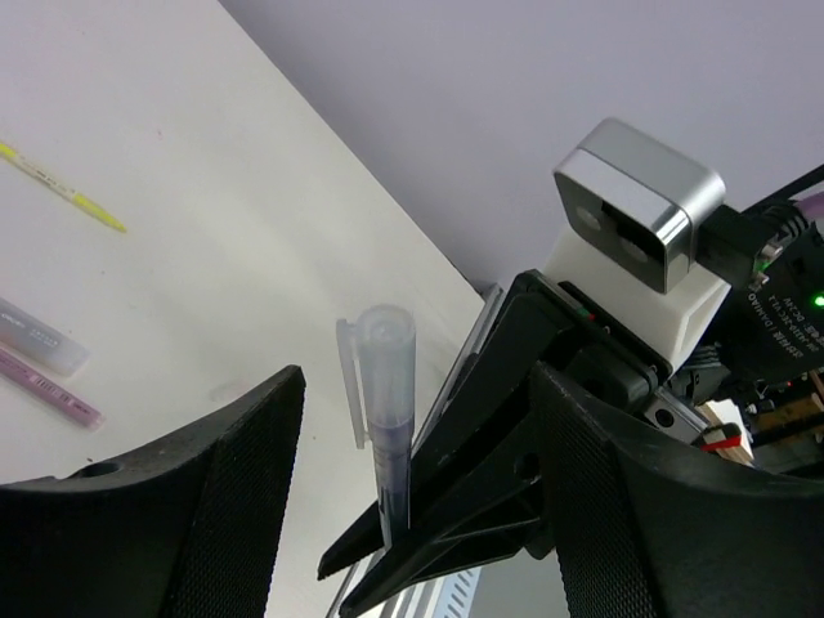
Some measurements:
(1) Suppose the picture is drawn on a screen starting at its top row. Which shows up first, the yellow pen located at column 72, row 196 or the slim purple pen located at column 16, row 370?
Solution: the yellow pen
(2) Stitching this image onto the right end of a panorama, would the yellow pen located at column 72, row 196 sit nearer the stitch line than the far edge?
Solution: yes
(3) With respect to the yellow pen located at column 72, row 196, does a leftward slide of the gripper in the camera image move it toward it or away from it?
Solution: toward it
